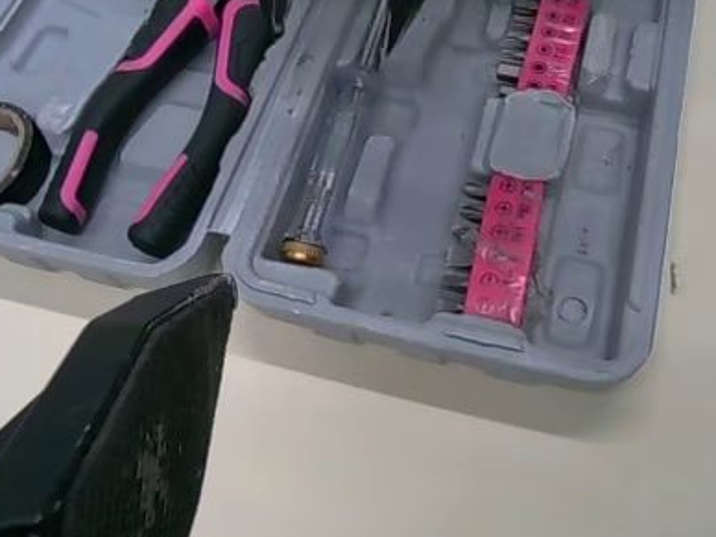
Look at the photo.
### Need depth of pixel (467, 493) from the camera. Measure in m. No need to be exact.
Around 0.19 m

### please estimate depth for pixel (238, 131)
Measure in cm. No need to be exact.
Around 23 cm

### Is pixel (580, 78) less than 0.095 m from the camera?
No

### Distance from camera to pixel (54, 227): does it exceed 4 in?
Yes

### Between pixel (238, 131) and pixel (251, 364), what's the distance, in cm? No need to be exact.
Around 7 cm

